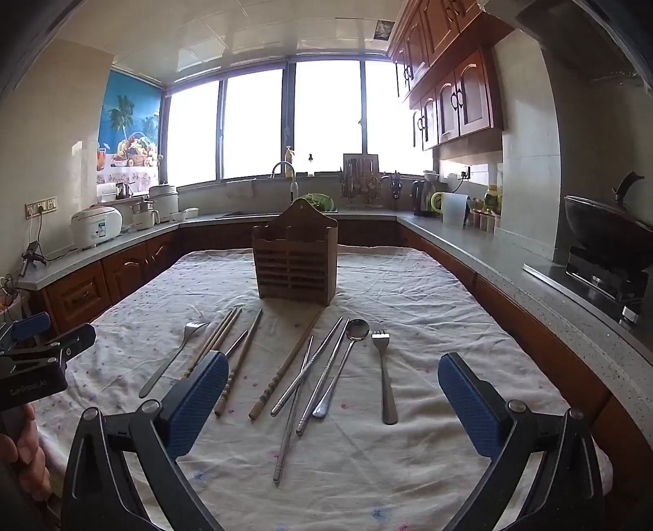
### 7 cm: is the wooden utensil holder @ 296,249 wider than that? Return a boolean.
True

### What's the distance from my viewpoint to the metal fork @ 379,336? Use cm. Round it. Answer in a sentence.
Along the camera's viewing axis, the metal fork @ 379,336 is 33 cm out.

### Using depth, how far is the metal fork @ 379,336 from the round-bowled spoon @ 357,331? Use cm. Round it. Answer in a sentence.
distance from the metal fork @ 379,336 to the round-bowled spoon @ 357,331 is roughly 4 cm

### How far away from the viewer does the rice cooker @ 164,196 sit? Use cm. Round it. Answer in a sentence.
The rice cooker @ 164,196 sits 157 cm from the camera.

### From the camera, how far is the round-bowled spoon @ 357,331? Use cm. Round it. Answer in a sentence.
The round-bowled spoon @ 357,331 is at a depth of 35 cm.

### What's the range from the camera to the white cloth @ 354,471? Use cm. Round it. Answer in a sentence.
The white cloth @ 354,471 is at a depth of 16 cm.

